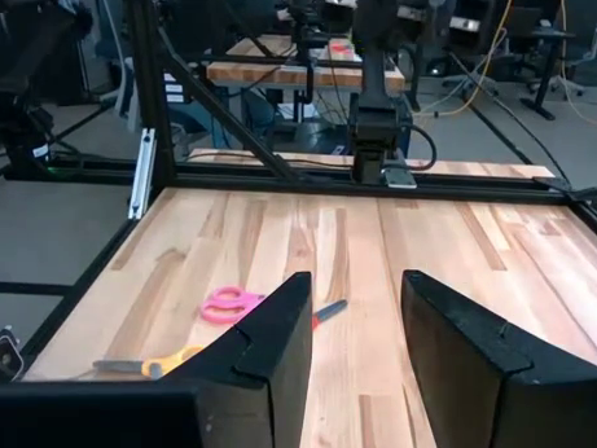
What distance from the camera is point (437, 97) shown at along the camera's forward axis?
4.197m

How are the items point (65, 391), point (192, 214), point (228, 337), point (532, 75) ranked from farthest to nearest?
point (532, 75), point (192, 214), point (228, 337), point (65, 391)

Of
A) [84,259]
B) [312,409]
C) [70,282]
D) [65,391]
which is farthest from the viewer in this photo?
[84,259]

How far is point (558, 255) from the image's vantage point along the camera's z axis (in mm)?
594

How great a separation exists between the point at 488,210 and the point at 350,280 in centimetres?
32.3

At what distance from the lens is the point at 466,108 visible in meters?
4.075

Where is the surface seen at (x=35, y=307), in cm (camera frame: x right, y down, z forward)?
(-103.2, 33.0, 172.0)

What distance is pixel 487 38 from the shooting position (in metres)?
0.440

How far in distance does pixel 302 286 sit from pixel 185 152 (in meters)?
0.824

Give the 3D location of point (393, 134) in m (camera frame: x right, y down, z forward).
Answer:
(0.154, -0.146, 0.675)

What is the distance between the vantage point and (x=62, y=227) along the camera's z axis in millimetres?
2232

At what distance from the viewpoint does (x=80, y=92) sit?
145.59 inches

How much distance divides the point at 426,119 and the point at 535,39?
1352 mm

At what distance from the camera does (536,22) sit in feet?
11.844

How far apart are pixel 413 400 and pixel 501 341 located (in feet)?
1.187

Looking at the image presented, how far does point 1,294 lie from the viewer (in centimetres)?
178.0

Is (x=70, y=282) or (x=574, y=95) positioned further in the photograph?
(x=574, y=95)

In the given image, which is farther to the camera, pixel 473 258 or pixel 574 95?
pixel 574 95

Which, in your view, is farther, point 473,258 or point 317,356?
point 473,258

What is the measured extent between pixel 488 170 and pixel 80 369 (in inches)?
30.97

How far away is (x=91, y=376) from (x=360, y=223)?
1.357ft

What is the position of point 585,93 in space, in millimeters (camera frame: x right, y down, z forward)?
(3250, -1471, 4519)

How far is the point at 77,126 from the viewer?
3386mm
